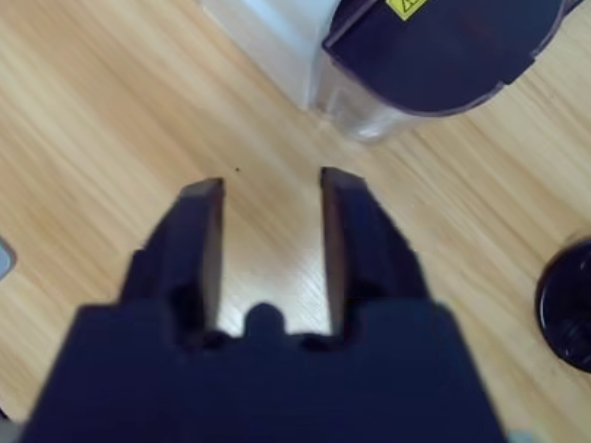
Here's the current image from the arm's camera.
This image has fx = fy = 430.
How far back from the lens is the surface at (x=439, y=215)? Round it. Answer: 37 centimeters
Give me the range from the camera to the surface at (x=57, y=0). Round it. Answer: 35 centimeters
Give me the depth of the surface at (x=111, y=266). Round it. Answer: 37 centimeters
Depth of the surface at (x=34, y=113) from the viewer? Round it. Answer: 36 centimeters
